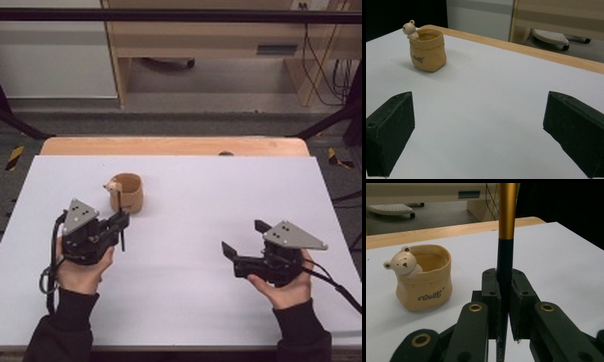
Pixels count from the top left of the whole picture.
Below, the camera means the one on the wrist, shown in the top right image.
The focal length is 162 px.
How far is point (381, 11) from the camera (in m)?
1.057
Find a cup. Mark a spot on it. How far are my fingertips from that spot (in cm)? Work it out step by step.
Where the fingertips would meet: pixel (477, 98), depth ≈ 11.2 cm
Cup: pixel (427, 51), depth ≈ 33.7 cm
Forward = object depth - fingertip depth = 33.7 - 11.2 = 22.5 cm
Right of the fingertips ≈ -8.7 cm
Down from the fingertips ≈ -8.6 cm
Total distance = √(forward² + right² + down²) = √(22.5² + (-8.7)² + (-8.6)²) = 25.6 cm
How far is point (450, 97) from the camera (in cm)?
30.4
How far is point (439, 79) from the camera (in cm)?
35.0
